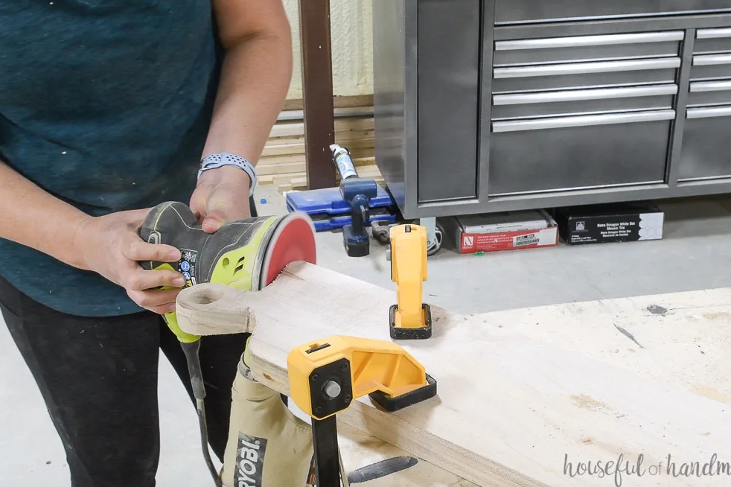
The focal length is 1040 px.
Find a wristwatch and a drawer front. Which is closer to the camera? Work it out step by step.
Wristwatch: at (231, 161), depth ≈ 158.6 cm
Drawer front: at (585, 48), depth ≈ 277.4 cm
Depths: 158.6 < 277.4
Closer: wristwatch
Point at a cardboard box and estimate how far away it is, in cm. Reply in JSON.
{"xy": [503, 231], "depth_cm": 295.2}
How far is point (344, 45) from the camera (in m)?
3.389
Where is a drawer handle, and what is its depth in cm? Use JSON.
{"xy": [585, 68], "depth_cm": 277.9}
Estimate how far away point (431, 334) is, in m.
1.447
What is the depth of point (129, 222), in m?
1.505
